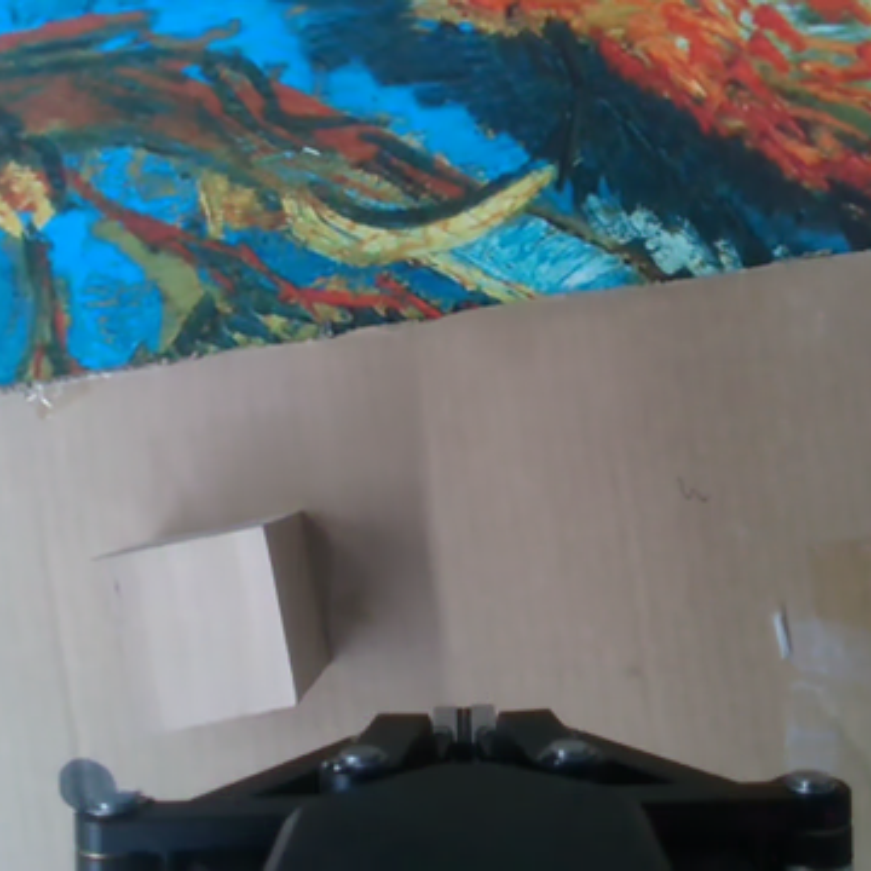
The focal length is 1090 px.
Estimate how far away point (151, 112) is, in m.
0.424
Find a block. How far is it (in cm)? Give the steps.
Location: (218, 623)
Opposite edges: (128, 647), (317, 605)
Apparent span = sqrt((317 - 128)^2 + (647 - 605)^2) = 194 px
True span: about 6.7 cm
Depth = focal length * true span / apparent span = 1090 * 6.7 / 194 = 37.6 cm
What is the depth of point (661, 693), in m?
0.416
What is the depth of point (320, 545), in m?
0.419
